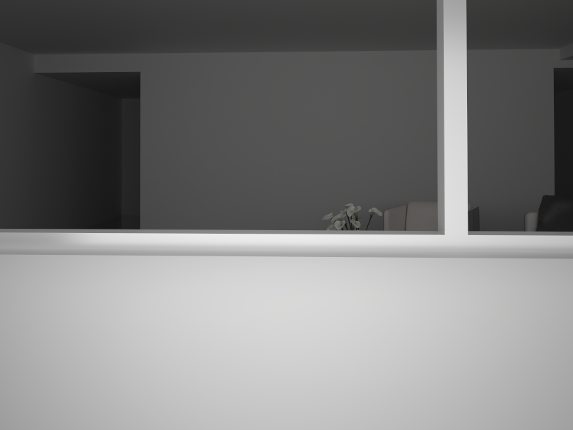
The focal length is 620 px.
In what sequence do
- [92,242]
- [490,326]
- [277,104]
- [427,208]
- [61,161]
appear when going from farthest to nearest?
[61,161]
[277,104]
[427,208]
[490,326]
[92,242]

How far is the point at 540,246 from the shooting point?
88.0 inches

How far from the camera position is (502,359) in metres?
2.60

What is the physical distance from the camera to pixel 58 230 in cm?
233

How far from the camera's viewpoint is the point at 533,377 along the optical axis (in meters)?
2.61

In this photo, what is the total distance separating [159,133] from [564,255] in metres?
6.38

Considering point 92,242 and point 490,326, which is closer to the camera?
point 92,242

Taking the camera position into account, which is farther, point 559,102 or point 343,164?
point 559,102

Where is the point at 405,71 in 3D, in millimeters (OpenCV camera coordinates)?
(1507, -1803, 7745)

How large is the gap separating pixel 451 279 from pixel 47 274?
5.44 ft

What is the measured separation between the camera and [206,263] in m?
2.59

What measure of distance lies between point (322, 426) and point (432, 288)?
2.35 feet

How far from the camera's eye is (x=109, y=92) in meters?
10.5

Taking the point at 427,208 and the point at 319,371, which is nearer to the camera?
the point at 319,371

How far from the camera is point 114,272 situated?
2.60m

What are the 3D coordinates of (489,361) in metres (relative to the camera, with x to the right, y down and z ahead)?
(0.81, 0.58, 2.60)

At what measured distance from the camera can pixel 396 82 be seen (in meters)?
7.76

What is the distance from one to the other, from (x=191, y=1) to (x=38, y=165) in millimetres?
4101

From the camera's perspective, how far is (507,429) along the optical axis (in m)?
2.63

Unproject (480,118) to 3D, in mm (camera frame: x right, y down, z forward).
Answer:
(2430, -1211, 7782)

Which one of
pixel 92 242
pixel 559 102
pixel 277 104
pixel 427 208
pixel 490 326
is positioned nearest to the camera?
pixel 92 242

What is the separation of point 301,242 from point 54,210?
7271mm

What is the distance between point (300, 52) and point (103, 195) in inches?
194
